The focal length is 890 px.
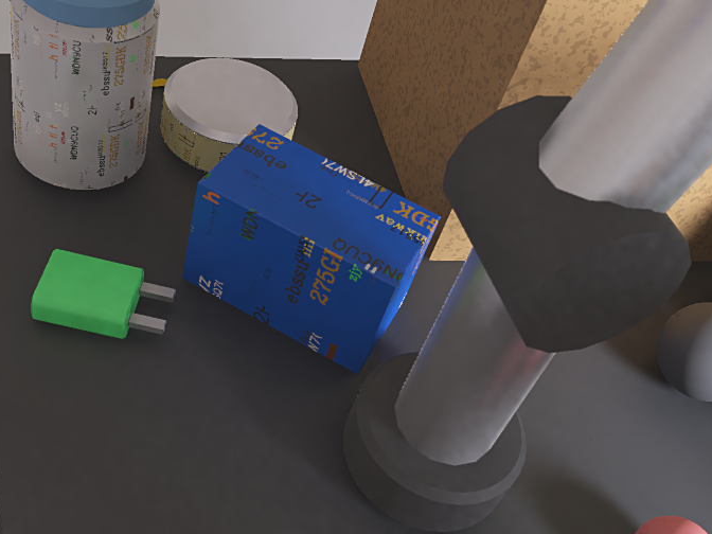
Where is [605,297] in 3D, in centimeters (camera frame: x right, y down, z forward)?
(8.7, 1.1, 31.2)

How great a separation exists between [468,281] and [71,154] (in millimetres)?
255

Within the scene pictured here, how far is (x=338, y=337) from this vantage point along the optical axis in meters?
0.463

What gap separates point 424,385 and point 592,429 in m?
0.148

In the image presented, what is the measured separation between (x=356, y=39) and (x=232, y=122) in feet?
4.882

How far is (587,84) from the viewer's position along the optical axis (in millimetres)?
297

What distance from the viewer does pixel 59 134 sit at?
478 mm

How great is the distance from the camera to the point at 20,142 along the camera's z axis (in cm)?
49.9

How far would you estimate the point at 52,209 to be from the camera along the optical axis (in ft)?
1.642

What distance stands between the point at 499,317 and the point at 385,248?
0.112 metres

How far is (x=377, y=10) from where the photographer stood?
2.081 feet

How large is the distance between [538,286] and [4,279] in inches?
11.63

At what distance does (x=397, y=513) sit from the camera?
16.32 inches

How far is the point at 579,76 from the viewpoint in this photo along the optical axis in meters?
0.462

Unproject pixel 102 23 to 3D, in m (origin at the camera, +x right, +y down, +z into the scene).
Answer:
(-0.126, -0.120, 0.435)

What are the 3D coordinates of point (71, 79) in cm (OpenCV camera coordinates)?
(-14.6, -9.6, 45.2)

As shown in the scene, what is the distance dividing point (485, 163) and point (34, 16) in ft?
0.825

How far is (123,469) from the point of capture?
0.405 meters
